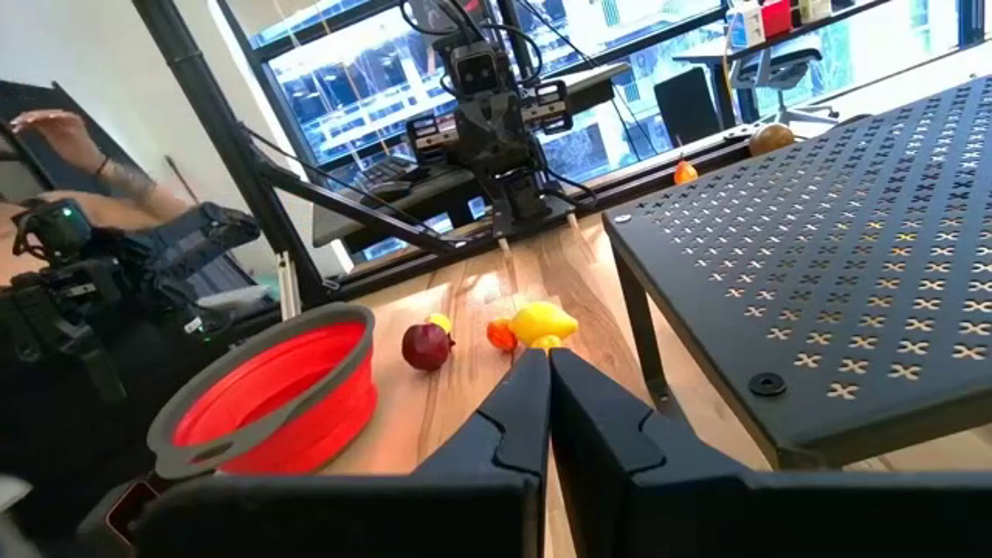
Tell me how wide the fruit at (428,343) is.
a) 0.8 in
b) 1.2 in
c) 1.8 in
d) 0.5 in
c) 1.8 in
